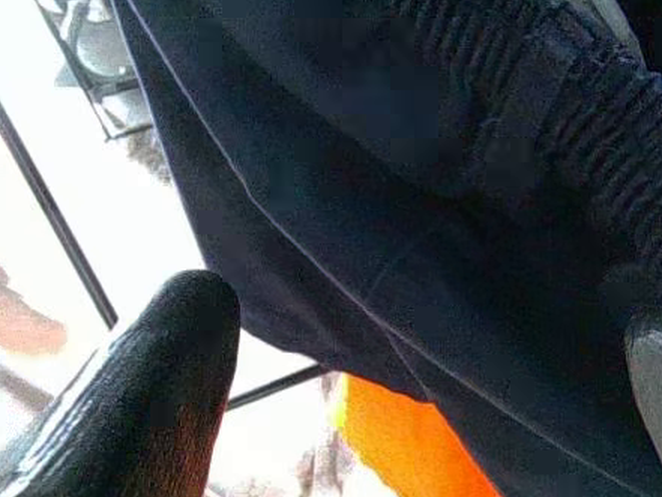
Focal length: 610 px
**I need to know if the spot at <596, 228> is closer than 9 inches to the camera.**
Yes

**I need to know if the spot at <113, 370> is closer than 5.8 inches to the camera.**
Yes

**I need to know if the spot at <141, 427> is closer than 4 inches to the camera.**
Yes

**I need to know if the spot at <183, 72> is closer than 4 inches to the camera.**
No

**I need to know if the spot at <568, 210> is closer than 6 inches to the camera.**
Yes

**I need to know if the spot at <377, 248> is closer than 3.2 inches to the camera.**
No

